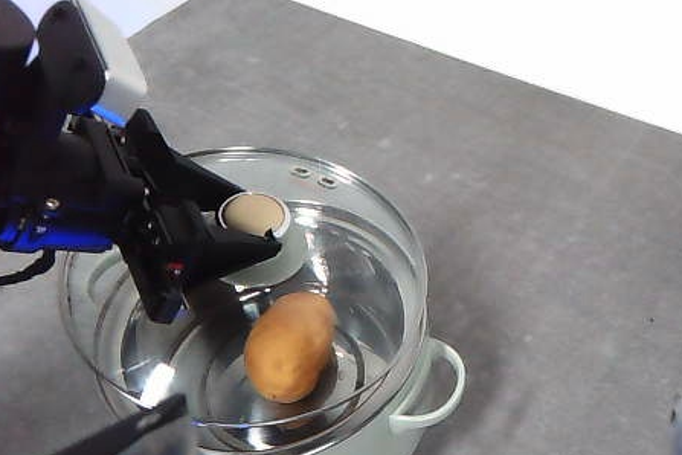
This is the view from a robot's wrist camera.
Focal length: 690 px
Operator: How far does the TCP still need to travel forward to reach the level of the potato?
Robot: approximately 353 mm
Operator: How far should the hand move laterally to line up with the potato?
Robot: 109 mm to the left
